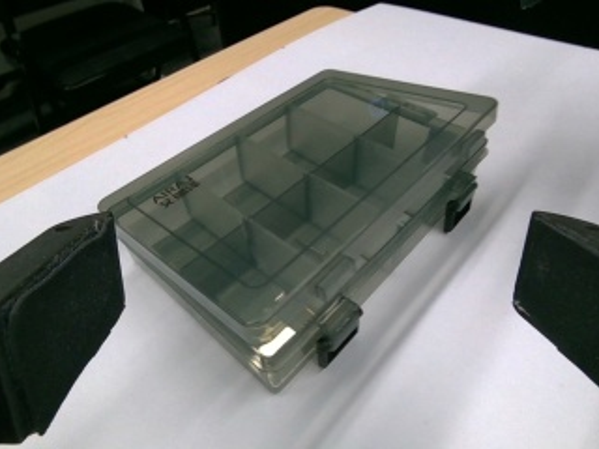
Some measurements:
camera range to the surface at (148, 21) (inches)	43
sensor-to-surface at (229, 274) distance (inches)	9
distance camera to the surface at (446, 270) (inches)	9
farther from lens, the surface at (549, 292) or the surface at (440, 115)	surface at (440, 115)
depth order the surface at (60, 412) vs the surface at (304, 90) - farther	surface at (304, 90)
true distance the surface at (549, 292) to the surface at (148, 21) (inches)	50
